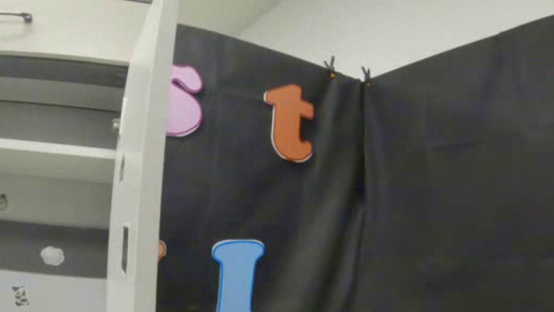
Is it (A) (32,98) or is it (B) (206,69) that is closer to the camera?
(A) (32,98)

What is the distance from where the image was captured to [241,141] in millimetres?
898

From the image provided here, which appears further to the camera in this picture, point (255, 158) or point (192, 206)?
point (255, 158)

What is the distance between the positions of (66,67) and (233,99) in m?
0.524

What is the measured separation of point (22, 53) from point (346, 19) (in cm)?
140.1

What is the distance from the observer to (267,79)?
991 millimetres

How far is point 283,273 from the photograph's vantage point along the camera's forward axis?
89.4 cm

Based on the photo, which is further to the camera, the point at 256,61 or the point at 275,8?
the point at 275,8

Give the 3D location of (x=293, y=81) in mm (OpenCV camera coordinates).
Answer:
(56, -260, 1041)

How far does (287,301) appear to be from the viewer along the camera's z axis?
2.849 feet

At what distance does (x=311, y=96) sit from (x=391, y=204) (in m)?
0.445

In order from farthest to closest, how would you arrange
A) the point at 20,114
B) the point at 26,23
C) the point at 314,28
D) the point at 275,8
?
the point at 275,8
the point at 314,28
the point at 20,114
the point at 26,23

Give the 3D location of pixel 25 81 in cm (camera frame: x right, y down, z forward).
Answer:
(-42.0, -16.1, 46.4)

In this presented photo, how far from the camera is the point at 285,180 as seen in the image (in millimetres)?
944

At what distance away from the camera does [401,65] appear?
3.866ft

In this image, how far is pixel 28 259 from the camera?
0.485 metres

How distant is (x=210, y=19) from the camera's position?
6.961 ft

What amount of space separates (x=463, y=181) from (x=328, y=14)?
114.4 centimetres

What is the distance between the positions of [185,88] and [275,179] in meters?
0.360

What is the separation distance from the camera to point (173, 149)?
80.4 cm

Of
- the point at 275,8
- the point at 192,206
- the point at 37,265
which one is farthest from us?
the point at 275,8

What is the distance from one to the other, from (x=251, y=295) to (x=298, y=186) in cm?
36.3

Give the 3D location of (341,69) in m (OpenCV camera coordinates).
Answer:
(0.276, -0.402, 1.367)
